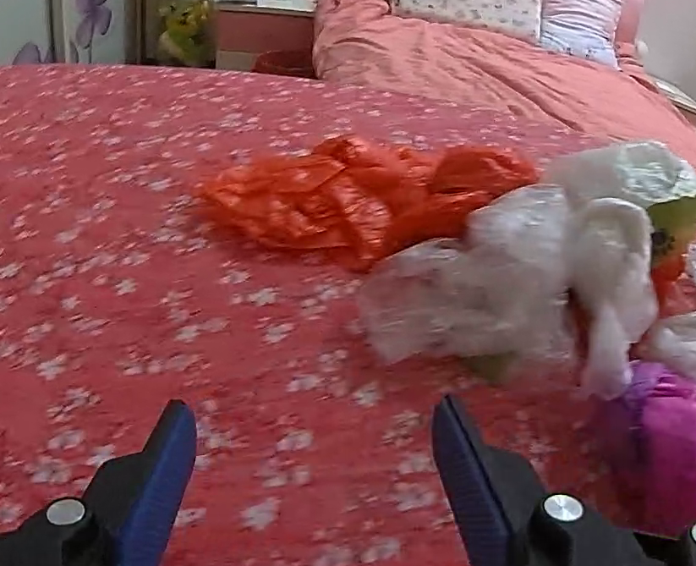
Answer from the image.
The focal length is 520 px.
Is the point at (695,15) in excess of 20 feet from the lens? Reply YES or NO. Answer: NO
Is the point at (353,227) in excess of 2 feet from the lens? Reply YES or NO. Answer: NO
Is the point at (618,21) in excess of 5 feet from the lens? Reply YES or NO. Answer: YES
